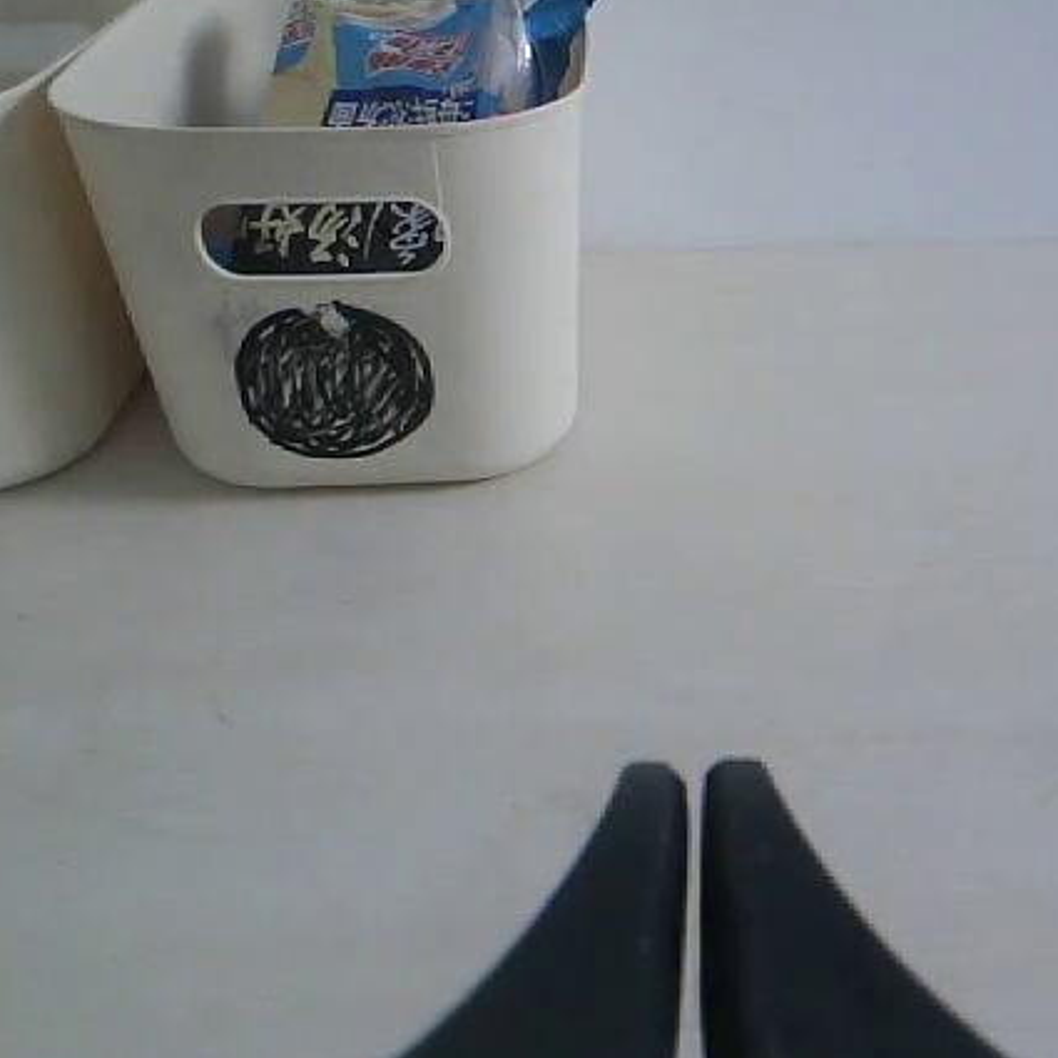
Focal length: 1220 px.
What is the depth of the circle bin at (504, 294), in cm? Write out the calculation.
Actual size ~ 15.6 cm
Edges: (103, 230), (578, 230)
Size in pixels = 578 - 103 = 475 px
Depth = focal length * actual size / size in pixels = 1220 * 15.6 / 475 = 40.1 cm
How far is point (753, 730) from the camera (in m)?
0.367
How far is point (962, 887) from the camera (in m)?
0.321
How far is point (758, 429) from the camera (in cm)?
51.0
